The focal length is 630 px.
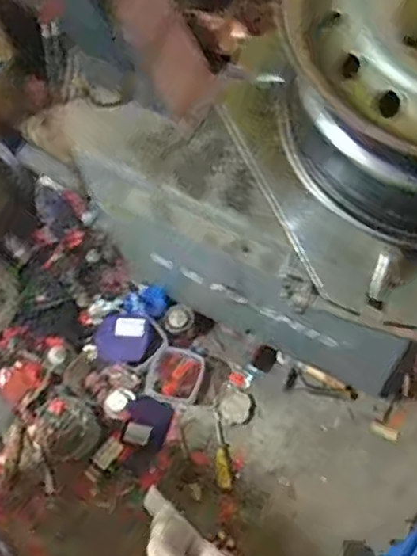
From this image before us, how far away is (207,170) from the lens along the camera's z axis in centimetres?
109.6

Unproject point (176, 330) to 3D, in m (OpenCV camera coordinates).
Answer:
(-0.068, 0.128, 1.502)

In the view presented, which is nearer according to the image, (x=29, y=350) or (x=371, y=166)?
(x=371, y=166)

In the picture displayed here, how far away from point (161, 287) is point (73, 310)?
0.692 feet

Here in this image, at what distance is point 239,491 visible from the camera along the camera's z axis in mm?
1389

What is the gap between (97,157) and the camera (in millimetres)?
1147

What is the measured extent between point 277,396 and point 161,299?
35.8cm

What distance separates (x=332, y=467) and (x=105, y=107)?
88.5 centimetres

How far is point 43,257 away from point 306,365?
2.332 ft

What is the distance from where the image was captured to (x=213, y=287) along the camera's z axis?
1.314 m

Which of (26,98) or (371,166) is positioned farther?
(26,98)

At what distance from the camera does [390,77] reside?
66.9cm

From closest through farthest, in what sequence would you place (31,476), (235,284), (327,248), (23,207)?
(327,248)
(235,284)
(31,476)
(23,207)

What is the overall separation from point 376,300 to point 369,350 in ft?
1.371

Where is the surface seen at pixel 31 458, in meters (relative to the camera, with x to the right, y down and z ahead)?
(-0.382, 0.404, 1.447)

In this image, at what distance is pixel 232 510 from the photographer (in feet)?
4.531

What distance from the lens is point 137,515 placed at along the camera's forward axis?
4.547 feet

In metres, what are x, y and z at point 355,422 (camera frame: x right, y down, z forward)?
(0.341, 0.336, 1.405)

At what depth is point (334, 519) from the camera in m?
1.340

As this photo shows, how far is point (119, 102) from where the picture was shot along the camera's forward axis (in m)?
1.173

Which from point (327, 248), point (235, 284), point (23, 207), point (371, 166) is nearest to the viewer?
point (371, 166)

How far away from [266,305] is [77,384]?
1.664 ft

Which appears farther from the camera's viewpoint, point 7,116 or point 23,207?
point 23,207
